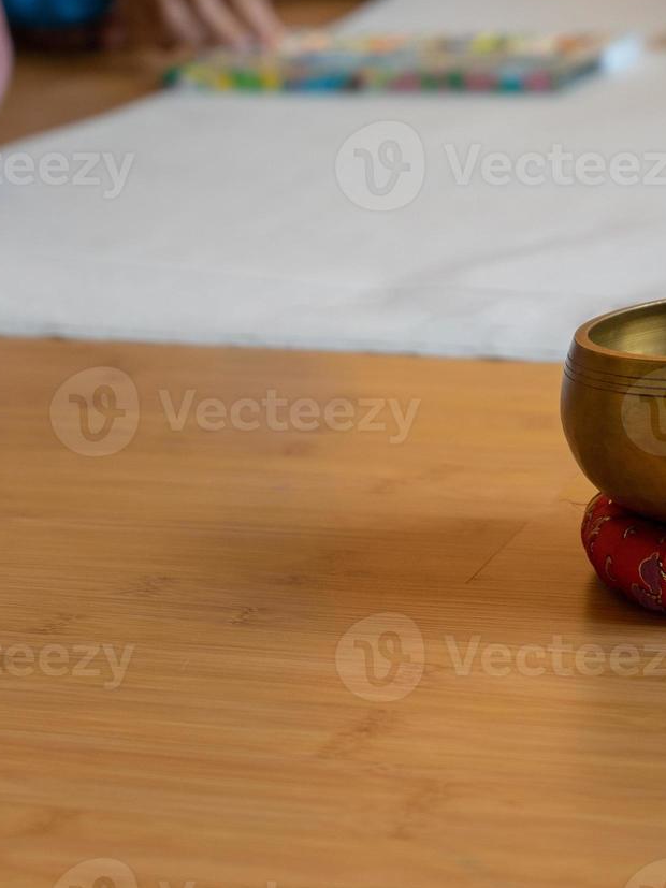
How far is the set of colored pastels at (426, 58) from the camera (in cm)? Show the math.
Endpoints: (175, 64), (627, 61)
True span ≈ 21.2 cm
Span in pixels = √((627 - 175)² + (64 - 61)²) = 452 px
Focal length ≈ 4180 px
Depth = focal length × true span / span in pixels = 4180 × 21.2 / 452 = 196.1 cm
